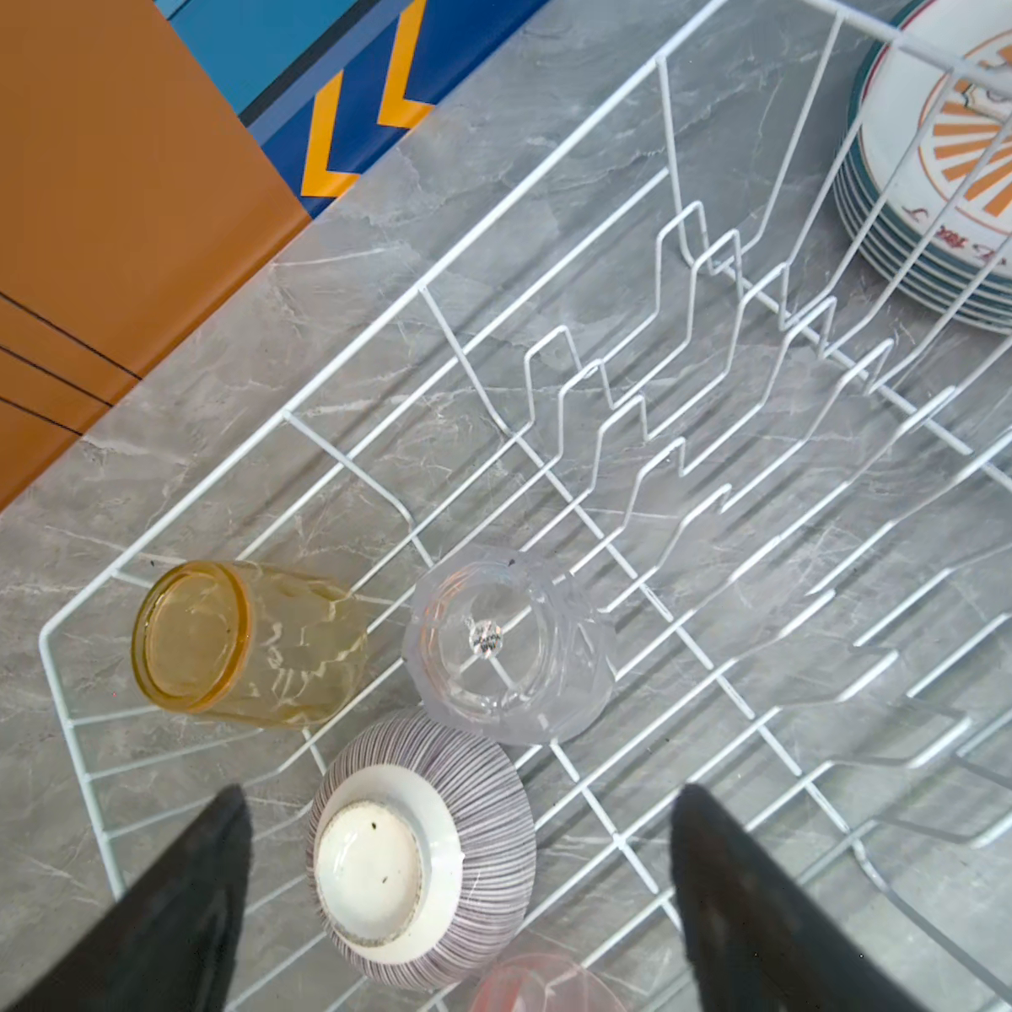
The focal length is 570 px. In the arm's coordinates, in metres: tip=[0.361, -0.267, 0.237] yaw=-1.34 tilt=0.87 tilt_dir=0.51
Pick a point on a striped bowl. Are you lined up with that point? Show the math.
Striped bowl: pixel (423, 845)
Going straight down, the gripper lands at: (588, 757)
Offset right in the image: about -0.060 m
Offset up in the image: about -0.028 m
Image right, in the arm's axes = (cos(yaw), sin(yaw)) = (cos(-1.34), sin(-1.34)) = (0.229, -0.973)
Image up, in the arm's axes = (-sin(yaw), cos(yaw)) = (0.973, 0.229)
Move = offset right * image right + offset up * image up = -0.060 * (0.229, -0.973) + (-0.028) * (0.973, 0.229) = (-0.041, 0.052) m
New position = tip + move = (0.361, -0.267) + (-0.041, 0.052) = (0.320, -0.215) m
Length of the move = sqrt((-0.041)^2 + 0.052^2) = 0.066 m
Lined up (within 0.02 m)? 0.066 >= 0.02, so no
